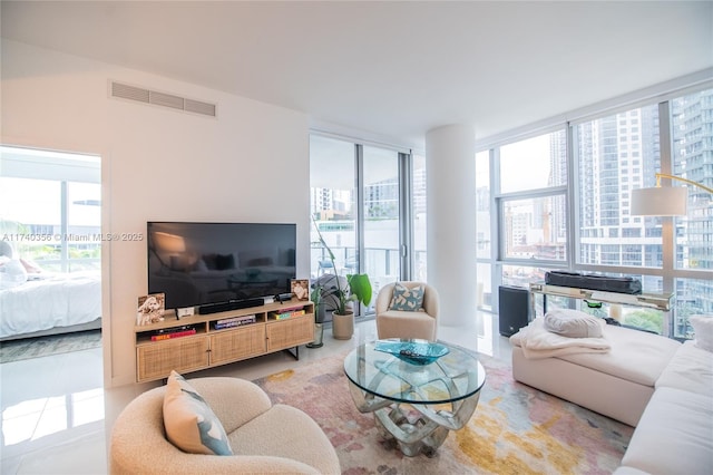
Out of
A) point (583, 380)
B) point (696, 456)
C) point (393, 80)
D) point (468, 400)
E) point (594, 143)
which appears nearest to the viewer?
point (696, 456)

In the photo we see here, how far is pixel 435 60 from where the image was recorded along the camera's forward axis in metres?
2.59

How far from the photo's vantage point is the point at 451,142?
163 inches

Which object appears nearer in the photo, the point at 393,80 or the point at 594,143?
the point at 393,80

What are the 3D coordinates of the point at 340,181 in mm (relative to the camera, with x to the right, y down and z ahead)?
(-250, -872, 4453)

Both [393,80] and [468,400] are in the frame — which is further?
[393,80]

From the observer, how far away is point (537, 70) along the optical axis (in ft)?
9.15

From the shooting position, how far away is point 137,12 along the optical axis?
2020mm

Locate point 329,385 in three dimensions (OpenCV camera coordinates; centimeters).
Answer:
(-24, 130, 253)

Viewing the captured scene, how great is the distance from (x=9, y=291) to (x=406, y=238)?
17.3ft

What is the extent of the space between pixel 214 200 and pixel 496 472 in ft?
10.5

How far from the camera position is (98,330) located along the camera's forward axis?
13.3 ft

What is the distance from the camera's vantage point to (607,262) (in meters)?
3.57

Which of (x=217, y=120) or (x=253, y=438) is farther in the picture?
(x=217, y=120)

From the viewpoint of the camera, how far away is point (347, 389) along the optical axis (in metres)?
2.45

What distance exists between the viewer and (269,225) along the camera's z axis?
3.11 m

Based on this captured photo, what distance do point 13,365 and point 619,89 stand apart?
7.06m

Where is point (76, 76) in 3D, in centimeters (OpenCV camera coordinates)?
(-239, -138, 246)

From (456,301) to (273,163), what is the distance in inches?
123

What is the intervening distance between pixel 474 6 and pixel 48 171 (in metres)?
6.43

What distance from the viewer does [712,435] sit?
1278 millimetres

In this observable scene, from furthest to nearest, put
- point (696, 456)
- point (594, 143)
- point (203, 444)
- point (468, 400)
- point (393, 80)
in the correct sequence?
point (594, 143) > point (393, 80) > point (468, 400) > point (696, 456) > point (203, 444)

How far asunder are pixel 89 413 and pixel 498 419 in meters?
3.05
